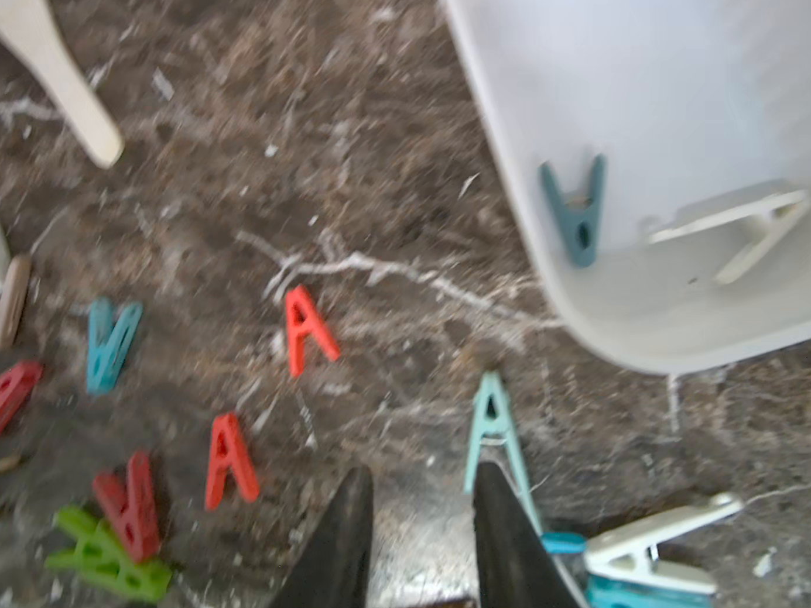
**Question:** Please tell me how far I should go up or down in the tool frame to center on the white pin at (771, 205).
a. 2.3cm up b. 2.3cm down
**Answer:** a

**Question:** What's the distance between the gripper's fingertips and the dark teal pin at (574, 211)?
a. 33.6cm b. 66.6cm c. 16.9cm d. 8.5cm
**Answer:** c

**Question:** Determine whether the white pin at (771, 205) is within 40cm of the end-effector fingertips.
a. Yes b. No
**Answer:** a

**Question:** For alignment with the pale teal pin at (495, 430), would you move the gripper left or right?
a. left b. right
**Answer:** b

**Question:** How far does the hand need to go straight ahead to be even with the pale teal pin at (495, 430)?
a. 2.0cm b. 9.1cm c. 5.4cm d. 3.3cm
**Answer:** b

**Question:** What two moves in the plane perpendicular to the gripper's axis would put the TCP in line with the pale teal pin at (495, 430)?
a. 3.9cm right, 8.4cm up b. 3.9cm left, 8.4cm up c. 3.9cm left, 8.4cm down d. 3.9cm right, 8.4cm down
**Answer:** d

